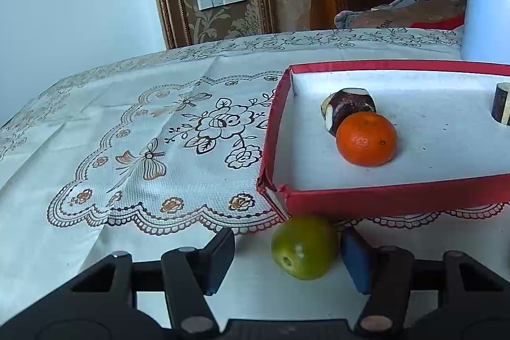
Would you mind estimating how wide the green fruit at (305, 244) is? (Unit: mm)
32 millimeters

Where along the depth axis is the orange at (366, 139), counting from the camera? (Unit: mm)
204 millimeters

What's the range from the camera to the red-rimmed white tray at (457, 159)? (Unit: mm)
216 millimeters

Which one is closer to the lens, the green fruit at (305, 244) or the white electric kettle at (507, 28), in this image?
the green fruit

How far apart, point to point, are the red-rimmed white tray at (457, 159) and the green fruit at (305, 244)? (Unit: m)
0.153 meters

